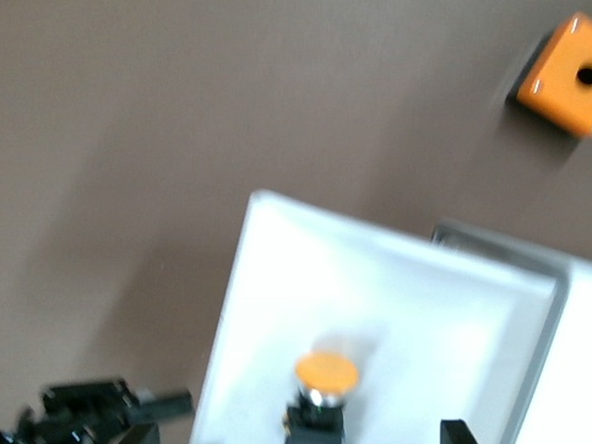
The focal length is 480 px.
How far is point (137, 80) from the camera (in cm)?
47.8
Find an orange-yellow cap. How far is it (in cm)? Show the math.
Position in the image: (326, 372)
Opposite edges: (295, 369), (358, 377)
Span in the image = √((358 − 295)² + (377 − 369)²) = 64 px
Actual span ≈ 4.1 cm
Depth = focal length × actual span ÷ span in the image = 480 × 4.1 ÷ 64 = 30.7 cm
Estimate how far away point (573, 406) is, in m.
0.24
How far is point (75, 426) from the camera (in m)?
0.34
